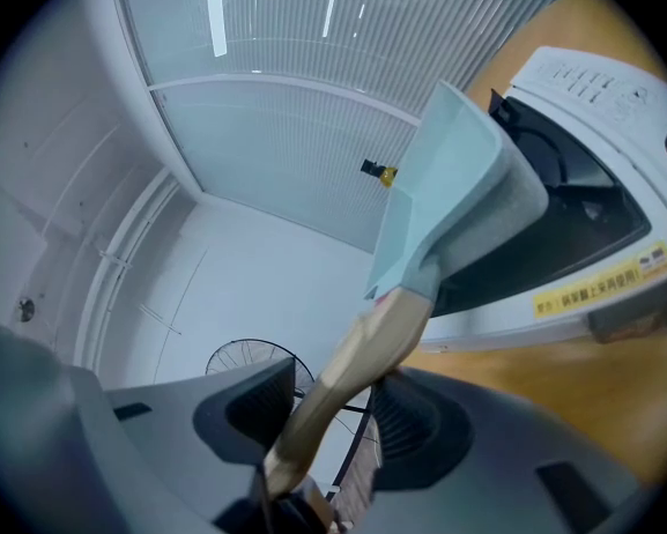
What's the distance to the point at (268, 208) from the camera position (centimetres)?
144.3 cm
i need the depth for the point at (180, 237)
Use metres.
1.601 m
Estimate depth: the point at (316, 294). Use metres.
1.516 m
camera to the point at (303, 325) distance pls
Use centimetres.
142.7 cm
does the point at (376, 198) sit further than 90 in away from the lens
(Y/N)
N
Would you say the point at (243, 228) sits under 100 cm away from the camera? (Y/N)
N
